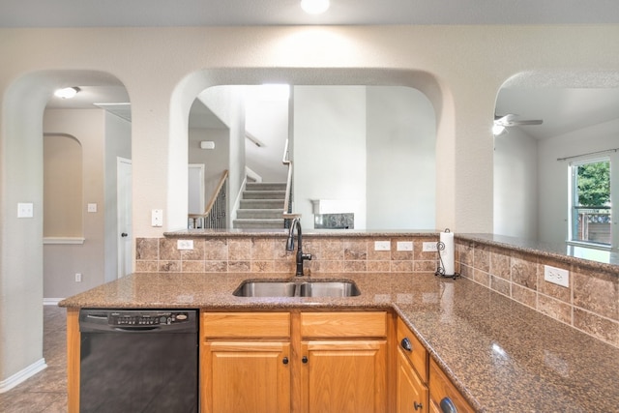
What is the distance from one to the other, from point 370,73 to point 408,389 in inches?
75.2

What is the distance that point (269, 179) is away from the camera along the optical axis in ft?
26.9

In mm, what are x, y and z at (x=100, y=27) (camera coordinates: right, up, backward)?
(-1417, 1211, -2064)

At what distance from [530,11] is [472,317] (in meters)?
1.93

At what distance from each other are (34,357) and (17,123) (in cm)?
179

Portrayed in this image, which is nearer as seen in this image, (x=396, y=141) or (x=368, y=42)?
(x=368, y=42)

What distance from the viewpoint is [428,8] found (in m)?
1.89

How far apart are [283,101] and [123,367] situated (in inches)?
300

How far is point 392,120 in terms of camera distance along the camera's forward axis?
16.9 feet

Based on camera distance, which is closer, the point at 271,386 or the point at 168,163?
the point at 271,386

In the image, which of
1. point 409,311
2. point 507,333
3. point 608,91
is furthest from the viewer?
point 608,91

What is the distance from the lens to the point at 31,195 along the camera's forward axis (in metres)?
2.34

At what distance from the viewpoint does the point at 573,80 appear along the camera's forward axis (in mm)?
2189

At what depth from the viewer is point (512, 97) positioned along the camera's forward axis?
493 centimetres

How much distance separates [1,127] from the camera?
2111 mm

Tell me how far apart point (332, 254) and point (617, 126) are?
5144mm

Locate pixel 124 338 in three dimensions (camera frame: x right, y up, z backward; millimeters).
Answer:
(-855, -607, -1408)

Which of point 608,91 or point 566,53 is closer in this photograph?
point 566,53

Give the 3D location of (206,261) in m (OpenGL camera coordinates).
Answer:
(-0.70, -0.37, -2.07)

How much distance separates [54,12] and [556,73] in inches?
130

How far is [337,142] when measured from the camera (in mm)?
5035

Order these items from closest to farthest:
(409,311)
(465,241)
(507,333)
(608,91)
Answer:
(507,333) → (409,311) → (465,241) → (608,91)

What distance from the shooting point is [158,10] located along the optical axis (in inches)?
74.9
